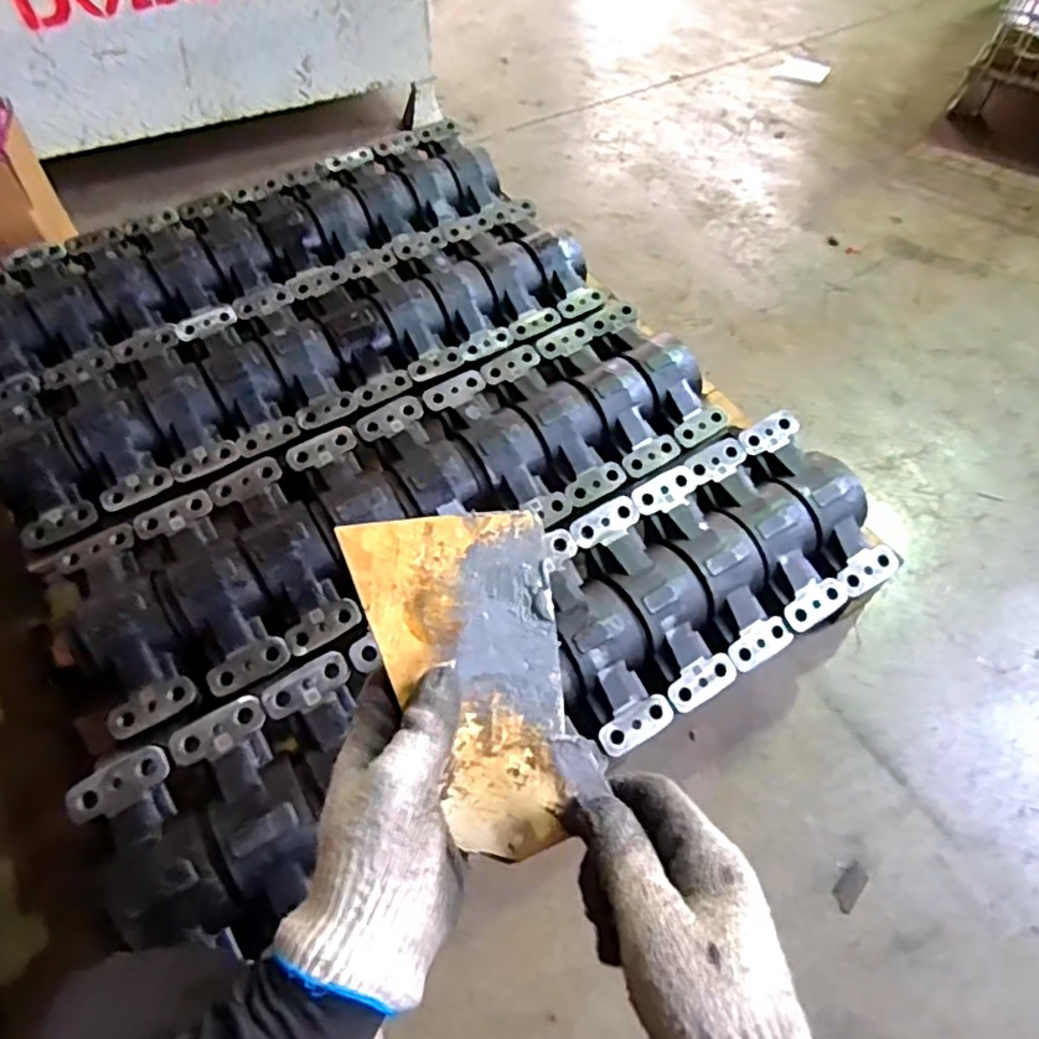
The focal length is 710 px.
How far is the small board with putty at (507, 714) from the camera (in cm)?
37.8
